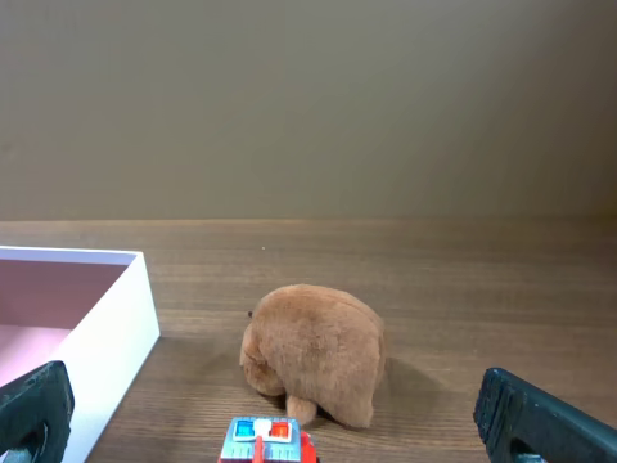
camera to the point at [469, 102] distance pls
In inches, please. 22.2
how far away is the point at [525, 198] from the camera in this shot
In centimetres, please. 62.6
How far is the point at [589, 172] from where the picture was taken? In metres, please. 0.608
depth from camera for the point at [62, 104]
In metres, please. 0.567
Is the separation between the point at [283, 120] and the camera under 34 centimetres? No
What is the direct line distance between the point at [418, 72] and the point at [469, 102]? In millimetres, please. 81
